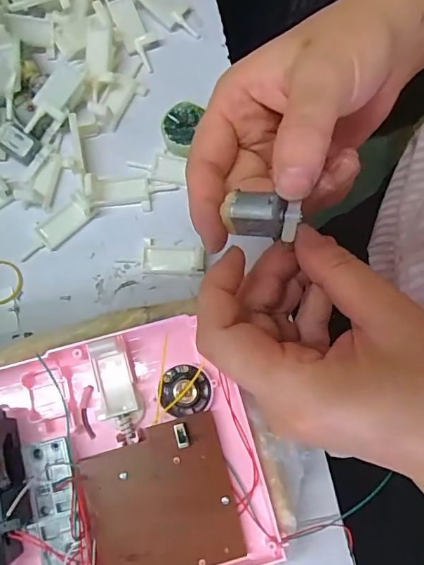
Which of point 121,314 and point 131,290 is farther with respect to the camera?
point 131,290

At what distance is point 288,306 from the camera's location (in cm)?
21.7

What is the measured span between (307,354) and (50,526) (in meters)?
0.16

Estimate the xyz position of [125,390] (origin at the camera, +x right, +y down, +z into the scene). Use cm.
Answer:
(-4.7, 5.9, 24.4)

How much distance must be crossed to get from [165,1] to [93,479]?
334 mm

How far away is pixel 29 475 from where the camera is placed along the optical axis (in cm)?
22.7

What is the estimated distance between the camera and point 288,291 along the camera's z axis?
8.51 inches

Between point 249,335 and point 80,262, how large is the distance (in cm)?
16.7

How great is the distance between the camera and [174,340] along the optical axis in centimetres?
25.8

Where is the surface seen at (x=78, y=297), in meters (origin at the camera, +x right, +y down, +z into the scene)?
(-0.086, 0.010, 0.293)

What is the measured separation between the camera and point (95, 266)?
299 mm

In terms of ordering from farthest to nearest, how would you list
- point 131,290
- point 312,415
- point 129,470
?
point 131,290, point 129,470, point 312,415

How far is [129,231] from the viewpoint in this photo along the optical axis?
30.7 centimetres

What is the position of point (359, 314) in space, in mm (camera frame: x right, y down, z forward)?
(58, 13, 181)

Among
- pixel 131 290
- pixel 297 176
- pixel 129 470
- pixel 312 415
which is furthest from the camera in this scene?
pixel 131 290

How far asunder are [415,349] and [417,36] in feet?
0.55

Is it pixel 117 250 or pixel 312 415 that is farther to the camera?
pixel 117 250

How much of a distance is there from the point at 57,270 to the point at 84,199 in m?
0.05

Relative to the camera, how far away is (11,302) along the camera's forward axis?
288mm

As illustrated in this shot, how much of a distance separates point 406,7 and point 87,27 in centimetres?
21.2

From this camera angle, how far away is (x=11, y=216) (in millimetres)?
304

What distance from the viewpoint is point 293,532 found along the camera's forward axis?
23.2 centimetres
